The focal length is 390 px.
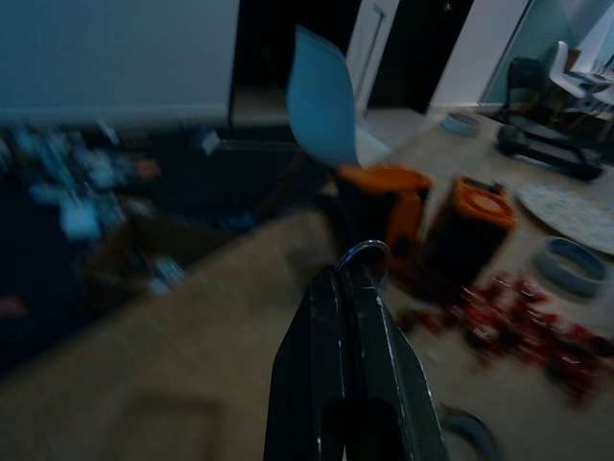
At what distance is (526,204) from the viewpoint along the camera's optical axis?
568 mm

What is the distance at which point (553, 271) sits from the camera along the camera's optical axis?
434 millimetres

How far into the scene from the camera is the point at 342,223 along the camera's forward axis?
352 millimetres

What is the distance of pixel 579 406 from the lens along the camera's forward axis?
0.30m

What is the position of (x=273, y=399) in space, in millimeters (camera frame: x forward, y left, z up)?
(70, 6, -30)

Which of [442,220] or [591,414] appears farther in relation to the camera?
[442,220]

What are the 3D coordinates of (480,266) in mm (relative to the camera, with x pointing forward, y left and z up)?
(368, -162, -34)

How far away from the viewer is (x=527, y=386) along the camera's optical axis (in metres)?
0.31

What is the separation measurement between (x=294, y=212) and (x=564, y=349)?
0.933 feet

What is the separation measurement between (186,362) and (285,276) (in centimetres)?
11.8

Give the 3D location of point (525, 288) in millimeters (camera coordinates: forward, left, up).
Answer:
(398, -222, -59)

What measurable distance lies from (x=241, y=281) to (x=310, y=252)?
8.1cm

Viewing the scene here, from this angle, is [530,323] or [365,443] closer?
[365,443]

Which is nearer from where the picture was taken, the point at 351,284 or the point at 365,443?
the point at 365,443

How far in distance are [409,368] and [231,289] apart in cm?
26.8

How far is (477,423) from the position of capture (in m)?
0.26

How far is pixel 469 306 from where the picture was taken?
359mm

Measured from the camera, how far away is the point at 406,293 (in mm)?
363

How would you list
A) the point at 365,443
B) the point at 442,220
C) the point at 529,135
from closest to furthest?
1. the point at 365,443
2. the point at 442,220
3. the point at 529,135

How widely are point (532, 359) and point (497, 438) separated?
0.10 metres

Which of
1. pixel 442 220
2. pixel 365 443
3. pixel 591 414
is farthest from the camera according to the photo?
pixel 442 220

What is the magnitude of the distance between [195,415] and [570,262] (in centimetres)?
45.7

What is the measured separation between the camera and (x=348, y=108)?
1.00 m
